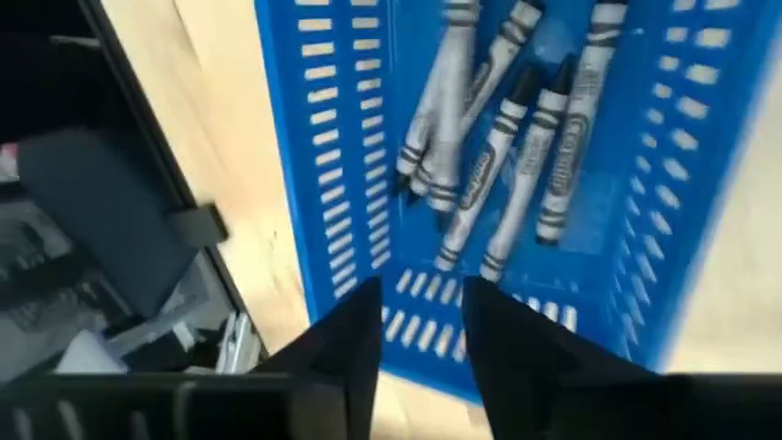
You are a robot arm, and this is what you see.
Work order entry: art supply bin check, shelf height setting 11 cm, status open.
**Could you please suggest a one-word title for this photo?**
Crayons

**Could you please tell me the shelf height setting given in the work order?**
The shelf height setting in the work order is 11 cm.

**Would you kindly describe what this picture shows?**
A dark gripper is positioned over a blue slotted basket holding several black-and-white crayons on a light wooden surface.

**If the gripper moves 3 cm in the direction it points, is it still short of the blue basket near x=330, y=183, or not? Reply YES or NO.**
YES.

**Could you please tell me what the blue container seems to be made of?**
Molded plastic

